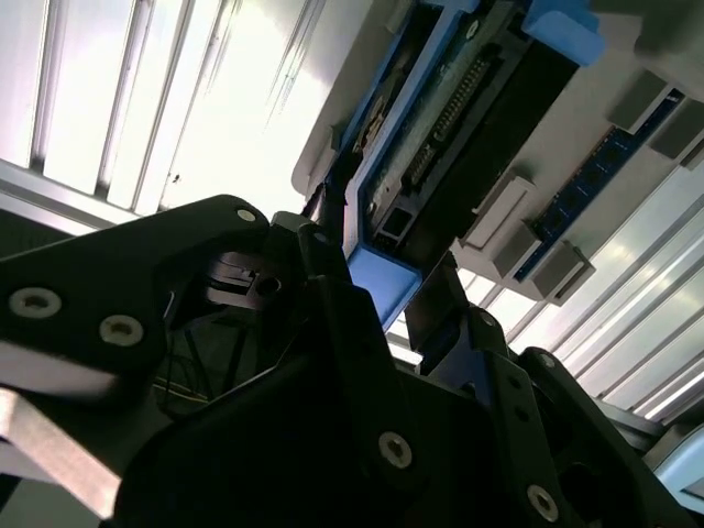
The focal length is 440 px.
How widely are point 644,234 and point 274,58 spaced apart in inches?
10.79

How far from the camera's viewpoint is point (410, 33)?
0.19 meters

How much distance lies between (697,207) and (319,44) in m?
0.27

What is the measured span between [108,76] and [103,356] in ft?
0.81

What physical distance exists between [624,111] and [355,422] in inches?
10.29

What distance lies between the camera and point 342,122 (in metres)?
0.26

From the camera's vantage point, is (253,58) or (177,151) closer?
(253,58)

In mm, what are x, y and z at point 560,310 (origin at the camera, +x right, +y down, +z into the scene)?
(165, 38, 341)

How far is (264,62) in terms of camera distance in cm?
24.4

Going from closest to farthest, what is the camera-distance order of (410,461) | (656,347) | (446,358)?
(410,461) < (446,358) < (656,347)

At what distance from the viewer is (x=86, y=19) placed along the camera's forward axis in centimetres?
23.2

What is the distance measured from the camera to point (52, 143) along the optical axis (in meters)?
0.27

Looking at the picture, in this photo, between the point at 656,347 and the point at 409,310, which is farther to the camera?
the point at 656,347

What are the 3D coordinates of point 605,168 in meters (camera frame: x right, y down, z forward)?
(0.148, -0.054, 0.250)

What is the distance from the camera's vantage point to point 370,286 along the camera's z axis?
123 millimetres

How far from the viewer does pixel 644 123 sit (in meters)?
0.24

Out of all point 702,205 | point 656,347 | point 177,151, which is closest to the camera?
point 177,151

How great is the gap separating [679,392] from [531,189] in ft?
0.91

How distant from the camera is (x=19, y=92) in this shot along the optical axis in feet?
0.83

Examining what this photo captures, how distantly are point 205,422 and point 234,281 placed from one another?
0.149 feet

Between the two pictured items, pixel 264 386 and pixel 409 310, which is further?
pixel 409 310

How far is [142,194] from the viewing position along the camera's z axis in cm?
28.6

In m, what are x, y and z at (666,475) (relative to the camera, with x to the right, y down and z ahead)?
(0.287, 0.194, 0.392)
